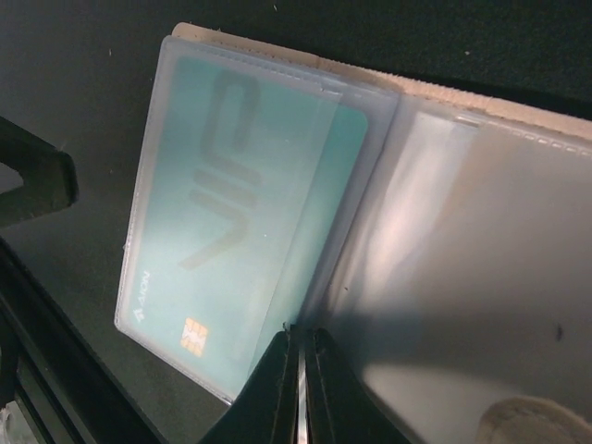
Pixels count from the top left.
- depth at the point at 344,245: 87 millimetres
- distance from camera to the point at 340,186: 84 millimetres
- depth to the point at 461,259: 73 millimetres
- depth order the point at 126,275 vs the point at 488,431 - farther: The point at 126,275
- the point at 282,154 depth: 91 millimetres
